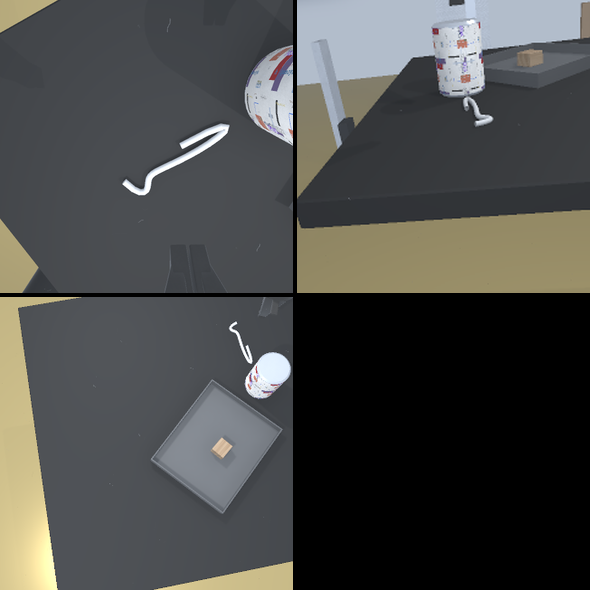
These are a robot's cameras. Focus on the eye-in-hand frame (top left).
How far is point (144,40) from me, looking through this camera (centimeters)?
About 18.9 cm.
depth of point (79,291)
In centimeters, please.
About 28.0 cm.
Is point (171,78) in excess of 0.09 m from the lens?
Yes.
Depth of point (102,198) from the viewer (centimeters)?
About 23.8 cm.
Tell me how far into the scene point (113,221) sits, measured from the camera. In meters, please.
About 0.246 m.
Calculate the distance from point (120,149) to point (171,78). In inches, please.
About 3.2 in.
